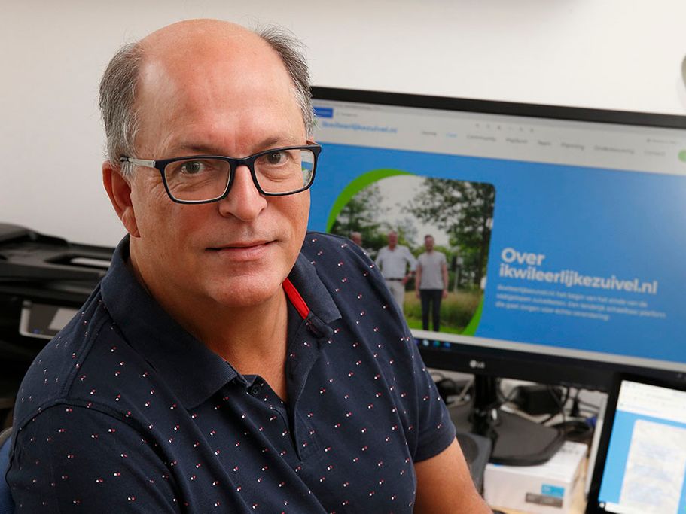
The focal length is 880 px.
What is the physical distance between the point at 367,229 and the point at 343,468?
58 centimetres

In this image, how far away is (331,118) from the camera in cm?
150

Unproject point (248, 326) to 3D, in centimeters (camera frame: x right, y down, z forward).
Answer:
(-10, 8, 97)

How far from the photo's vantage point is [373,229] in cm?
150

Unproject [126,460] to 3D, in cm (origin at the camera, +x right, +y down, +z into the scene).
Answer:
(-20, 19, 82)

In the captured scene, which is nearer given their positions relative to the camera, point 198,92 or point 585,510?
point 198,92

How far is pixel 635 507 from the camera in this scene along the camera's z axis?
1.28 m

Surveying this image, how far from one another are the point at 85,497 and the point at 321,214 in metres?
0.80

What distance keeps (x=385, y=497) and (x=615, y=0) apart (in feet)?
3.49

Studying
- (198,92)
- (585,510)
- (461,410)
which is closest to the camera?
(198,92)

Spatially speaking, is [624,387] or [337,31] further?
[337,31]

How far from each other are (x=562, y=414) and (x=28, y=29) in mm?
1334

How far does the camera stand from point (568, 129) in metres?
1.42

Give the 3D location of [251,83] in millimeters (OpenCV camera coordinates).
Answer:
(-91, -172, 875)

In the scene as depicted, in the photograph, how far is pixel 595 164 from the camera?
141 cm

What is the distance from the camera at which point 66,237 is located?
6.26 feet

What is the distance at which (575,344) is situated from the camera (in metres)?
1.43

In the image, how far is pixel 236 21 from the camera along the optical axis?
1754 millimetres

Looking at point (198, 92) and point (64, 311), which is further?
point (64, 311)

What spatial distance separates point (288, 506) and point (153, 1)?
1.22m

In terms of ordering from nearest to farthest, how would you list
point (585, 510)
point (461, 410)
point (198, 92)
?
1. point (198, 92)
2. point (585, 510)
3. point (461, 410)

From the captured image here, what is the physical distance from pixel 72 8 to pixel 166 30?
40.7 inches

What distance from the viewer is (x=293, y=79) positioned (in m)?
0.95
